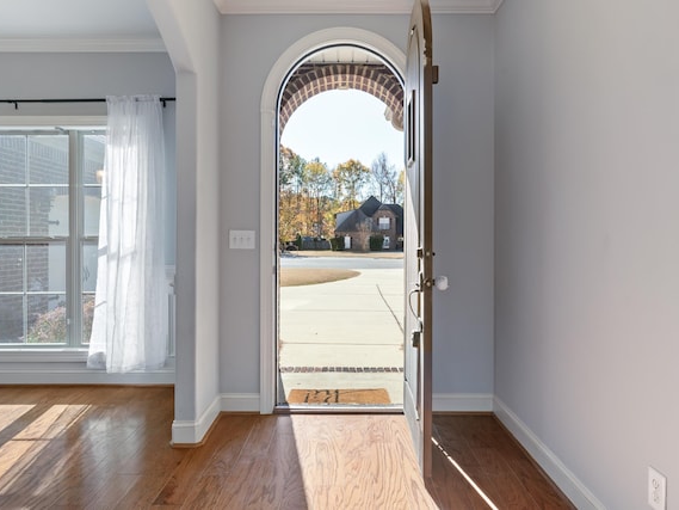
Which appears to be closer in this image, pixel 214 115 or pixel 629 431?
pixel 629 431

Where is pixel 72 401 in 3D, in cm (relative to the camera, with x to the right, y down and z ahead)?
(-195, 107, 308)

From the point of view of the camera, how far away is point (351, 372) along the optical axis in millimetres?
3864

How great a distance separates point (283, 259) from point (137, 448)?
2.73 m

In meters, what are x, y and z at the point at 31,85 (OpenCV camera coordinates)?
(-2.46, -1.35, 3.37)

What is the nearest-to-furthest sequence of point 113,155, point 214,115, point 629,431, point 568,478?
point 629,431 → point 568,478 → point 214,115 → point 113,155

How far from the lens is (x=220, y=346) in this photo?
9.32 ft

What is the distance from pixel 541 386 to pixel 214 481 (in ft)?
5.60

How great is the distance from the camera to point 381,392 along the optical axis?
10.7 feet

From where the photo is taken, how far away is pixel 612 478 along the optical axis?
156cm

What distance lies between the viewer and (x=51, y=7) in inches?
113

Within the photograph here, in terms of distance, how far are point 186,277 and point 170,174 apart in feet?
4.33

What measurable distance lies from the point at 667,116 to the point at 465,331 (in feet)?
5.90

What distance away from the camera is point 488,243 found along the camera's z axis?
2.81 m

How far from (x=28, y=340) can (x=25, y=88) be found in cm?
205

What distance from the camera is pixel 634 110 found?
1463mm

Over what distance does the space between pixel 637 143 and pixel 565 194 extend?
50cm

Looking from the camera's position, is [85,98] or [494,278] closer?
[494,278]

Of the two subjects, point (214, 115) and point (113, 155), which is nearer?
point (214, 115)

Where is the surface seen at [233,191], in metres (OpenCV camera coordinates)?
(-0.72, -0.43, 2.85)

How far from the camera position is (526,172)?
233 centimetres

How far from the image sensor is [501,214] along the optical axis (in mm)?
2689

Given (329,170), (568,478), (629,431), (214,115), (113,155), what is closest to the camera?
(629,431)
